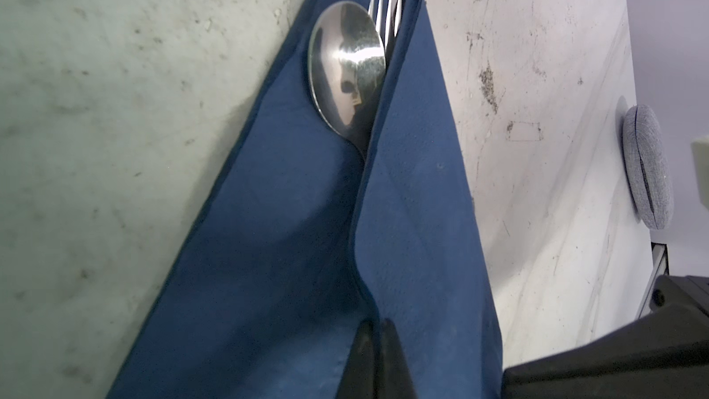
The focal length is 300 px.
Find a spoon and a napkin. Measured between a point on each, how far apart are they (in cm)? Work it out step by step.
Spoon: pixel (346, 58), depth ≈ 11.4 cm
Napkin: pixel (325, 241), depth ≈ 11.2 cm
Gap in the image plane ≈ 6.5 cm
Depth gap = 11.4 - 11.2 = 0.2 cm
Straight-line distance = sqrt(gap in the image plane^2 + depth gap^2) = sqrt(6.5^2 + 0.2^2) = 6.5 cm
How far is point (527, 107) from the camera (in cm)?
21.9
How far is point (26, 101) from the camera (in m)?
0.070
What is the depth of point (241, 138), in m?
0.098
